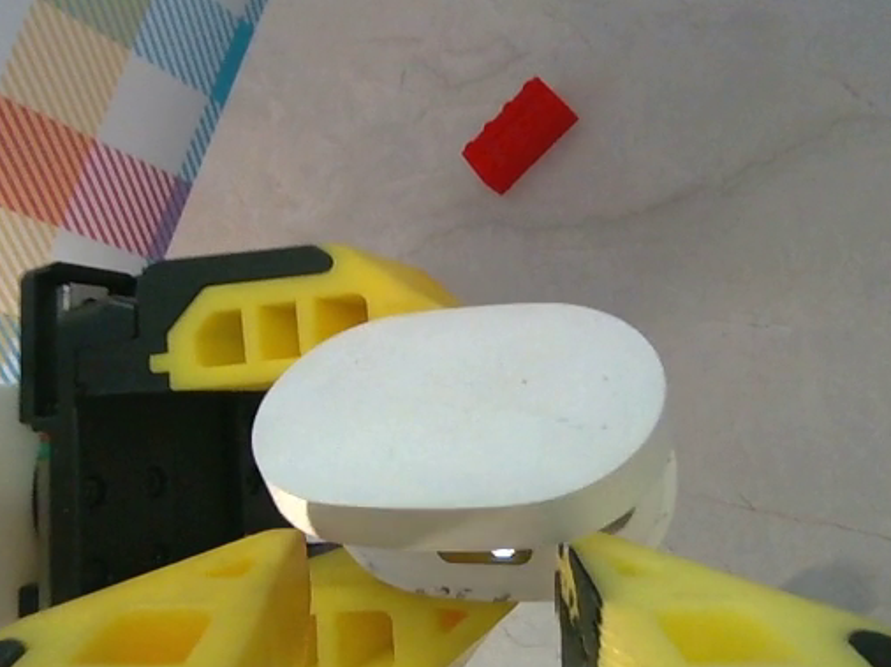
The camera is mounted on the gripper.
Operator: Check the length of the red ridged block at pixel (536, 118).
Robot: 6.3 cm
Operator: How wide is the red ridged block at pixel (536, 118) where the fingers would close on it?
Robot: 3.4 cm
